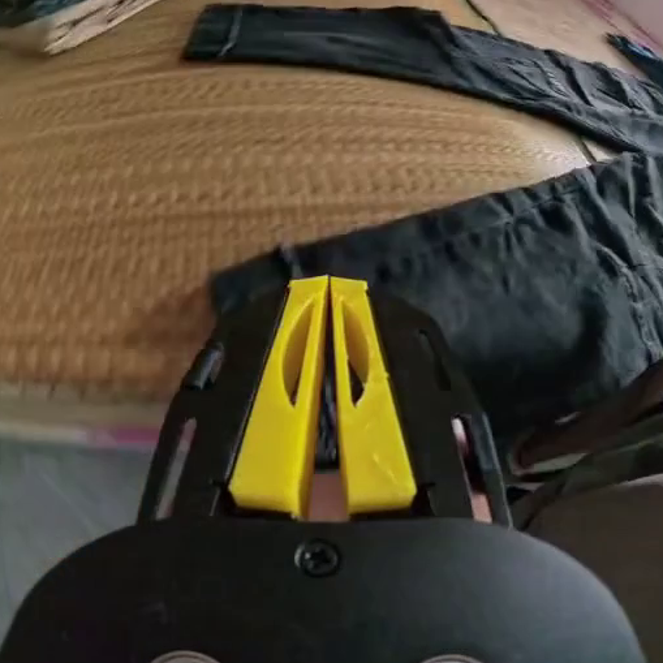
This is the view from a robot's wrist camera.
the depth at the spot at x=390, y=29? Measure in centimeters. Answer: 37.2 cm
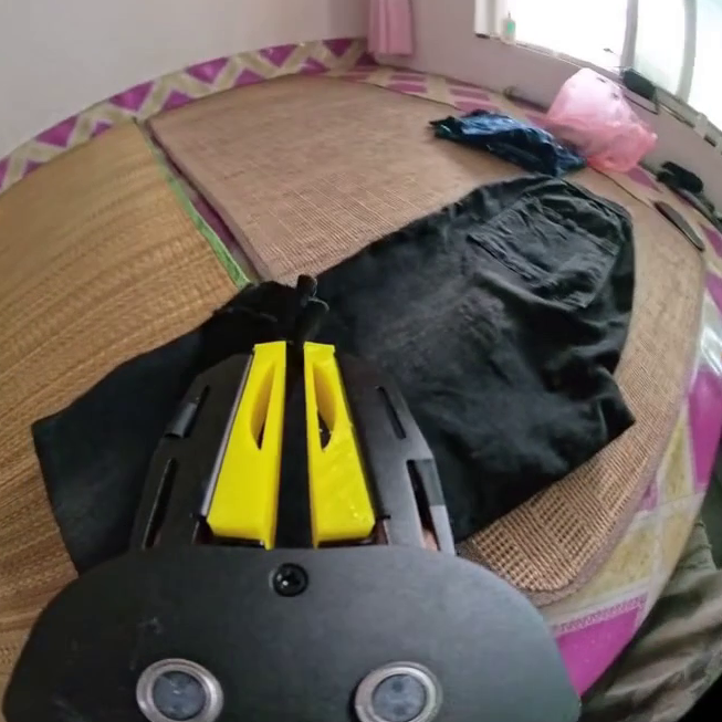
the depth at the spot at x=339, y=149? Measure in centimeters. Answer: 58.6 cm
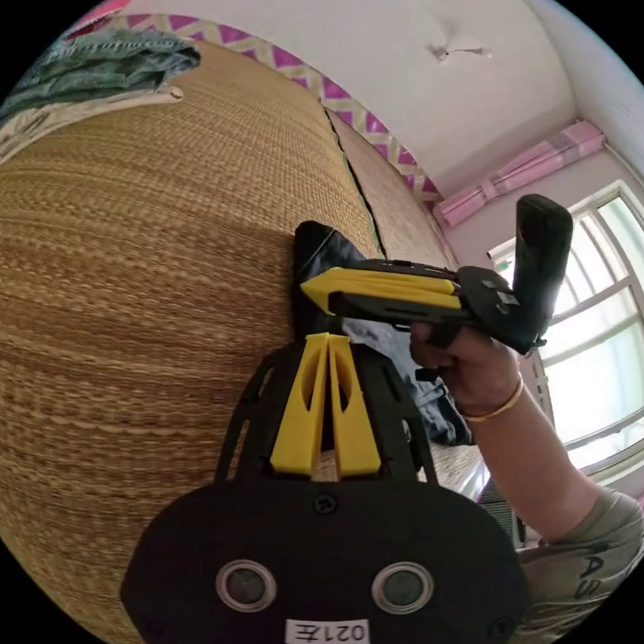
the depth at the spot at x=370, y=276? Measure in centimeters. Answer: 12.7 cm
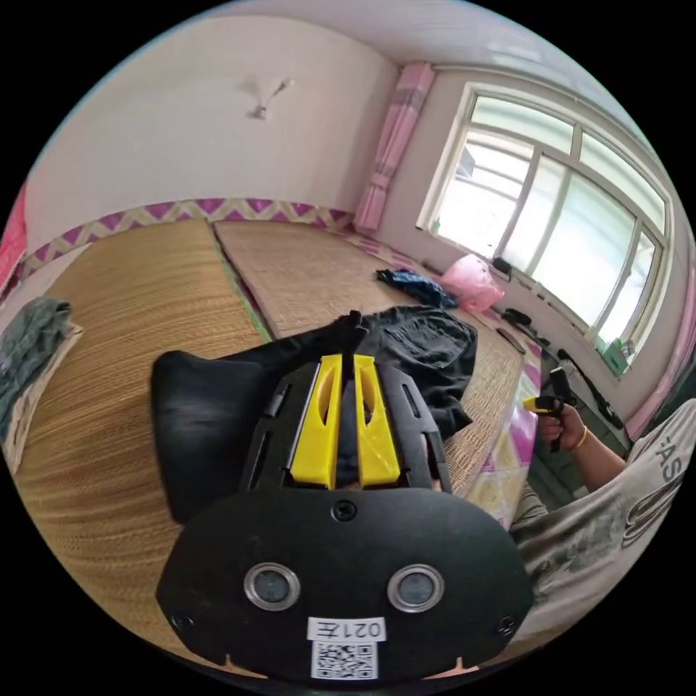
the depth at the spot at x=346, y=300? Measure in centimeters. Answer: 61.9 cm
